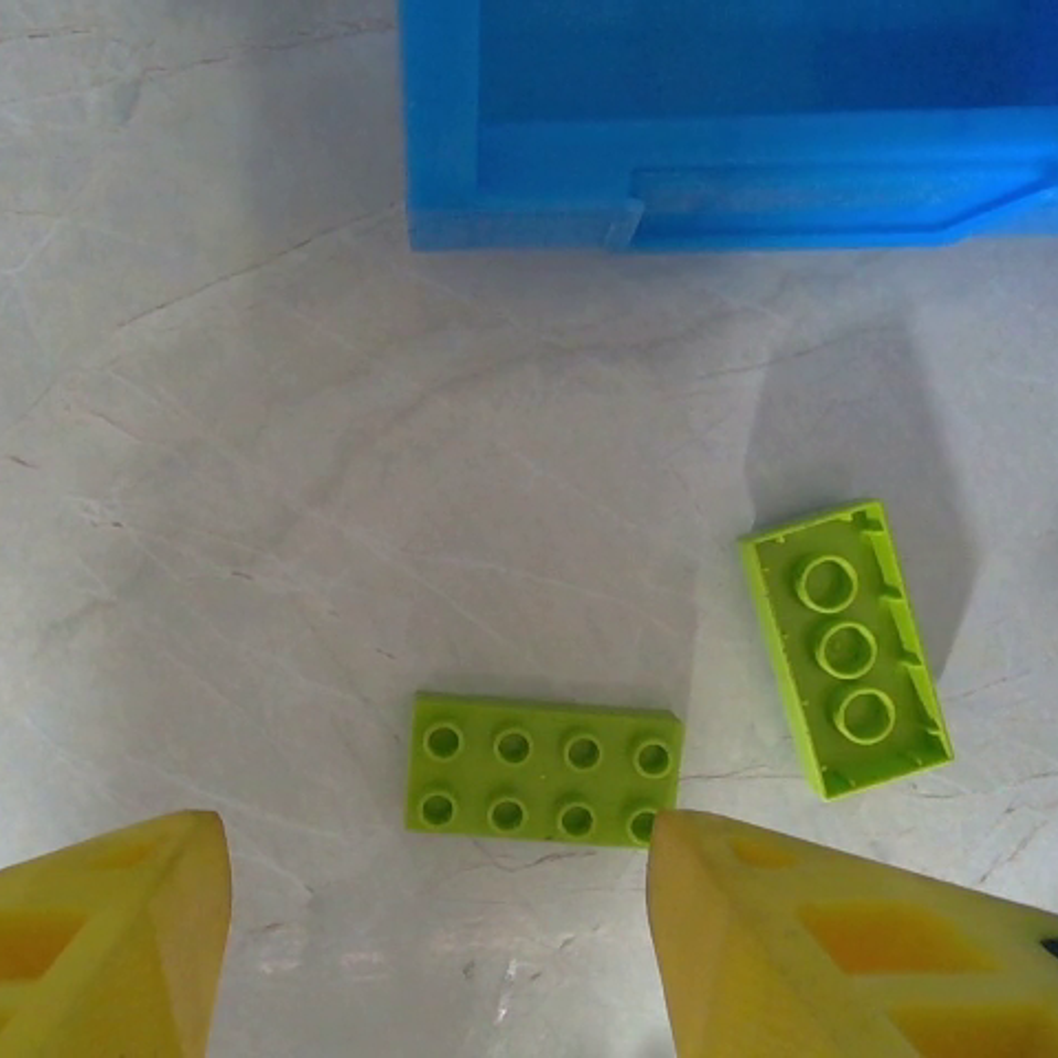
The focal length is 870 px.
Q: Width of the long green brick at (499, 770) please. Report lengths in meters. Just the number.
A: 0.031
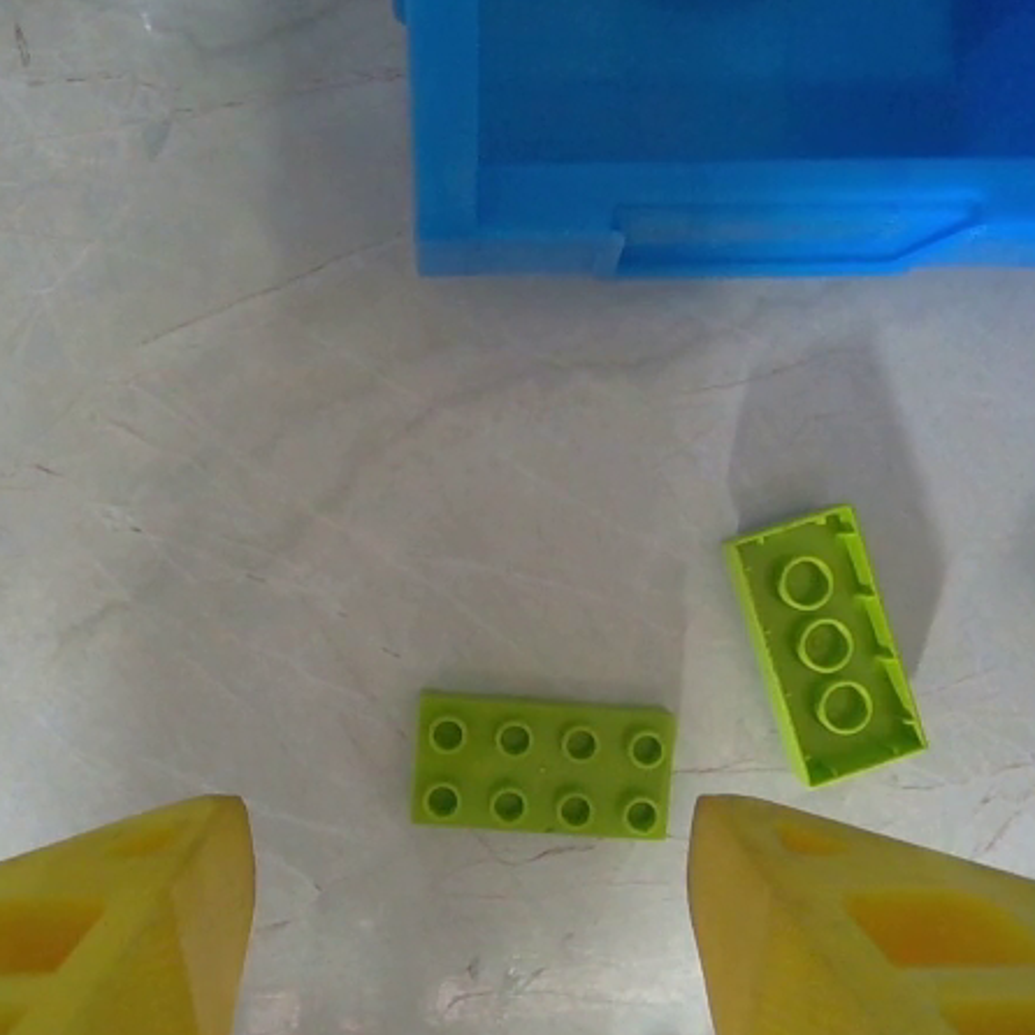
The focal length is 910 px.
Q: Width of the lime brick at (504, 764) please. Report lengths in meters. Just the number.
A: 0.031
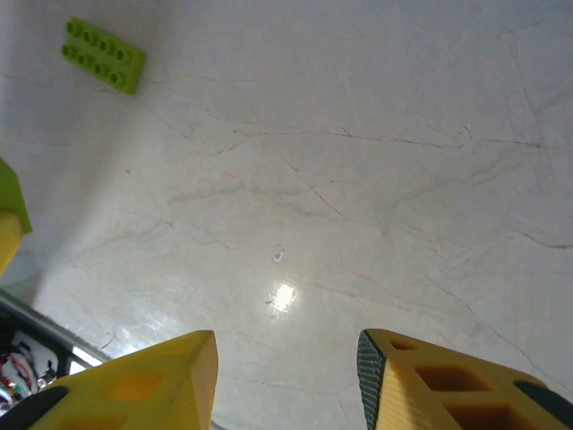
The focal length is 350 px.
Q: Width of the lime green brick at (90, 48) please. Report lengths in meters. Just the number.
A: 0.031
